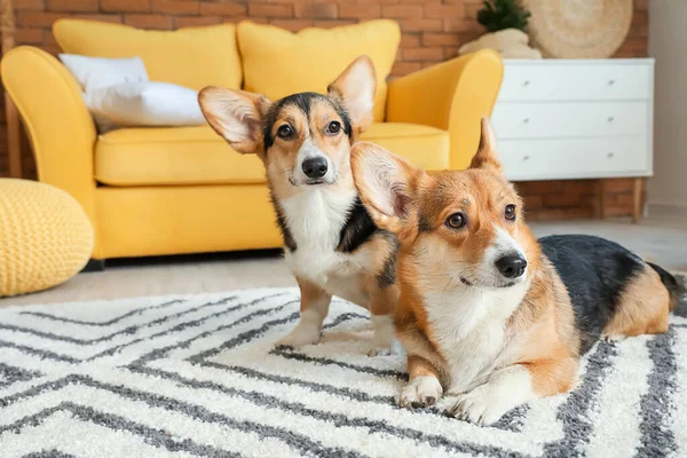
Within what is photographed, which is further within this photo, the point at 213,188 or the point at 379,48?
the point at 379,48

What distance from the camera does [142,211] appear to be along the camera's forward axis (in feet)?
9.36

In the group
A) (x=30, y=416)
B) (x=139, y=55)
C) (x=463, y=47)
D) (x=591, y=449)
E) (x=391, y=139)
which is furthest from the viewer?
(x=463, y=47)

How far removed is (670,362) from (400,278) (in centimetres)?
61

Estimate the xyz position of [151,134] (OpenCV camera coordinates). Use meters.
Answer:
(-0.84, -0.41, 2.83)

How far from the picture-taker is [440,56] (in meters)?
4.44

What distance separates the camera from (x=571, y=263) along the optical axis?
1.49 m

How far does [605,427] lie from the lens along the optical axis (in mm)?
1041

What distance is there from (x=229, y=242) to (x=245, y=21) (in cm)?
154

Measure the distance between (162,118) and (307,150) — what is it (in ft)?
5.15

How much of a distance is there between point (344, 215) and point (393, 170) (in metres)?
0.36

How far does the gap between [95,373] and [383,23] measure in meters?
2.98

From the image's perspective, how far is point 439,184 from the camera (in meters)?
1.25

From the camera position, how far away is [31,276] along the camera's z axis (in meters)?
2.32

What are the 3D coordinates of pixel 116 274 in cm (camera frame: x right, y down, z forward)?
(-99, 20, 280)

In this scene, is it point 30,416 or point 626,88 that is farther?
point 626,88

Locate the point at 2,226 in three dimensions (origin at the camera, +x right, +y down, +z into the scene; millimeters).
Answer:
(-1181, -10, 2236)

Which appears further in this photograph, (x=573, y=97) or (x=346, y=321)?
(x=573, y=97)

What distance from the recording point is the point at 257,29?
368 cm

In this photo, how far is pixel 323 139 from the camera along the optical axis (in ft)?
5.44

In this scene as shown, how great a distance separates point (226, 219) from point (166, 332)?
122 cm

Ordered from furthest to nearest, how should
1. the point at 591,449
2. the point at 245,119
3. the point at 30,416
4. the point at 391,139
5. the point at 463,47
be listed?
1. the point at 463,47
2. the point at 391,139
3. the point at 245,119
4. the point at 30,416
5. the point at 591,449

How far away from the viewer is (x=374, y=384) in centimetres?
129
